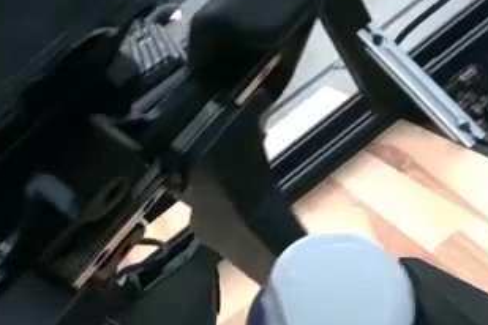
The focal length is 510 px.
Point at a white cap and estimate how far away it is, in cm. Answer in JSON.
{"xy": [340, 295], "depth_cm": 9.1}
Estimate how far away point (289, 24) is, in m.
0.14
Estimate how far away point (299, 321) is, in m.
0.09
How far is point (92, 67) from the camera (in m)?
0.10
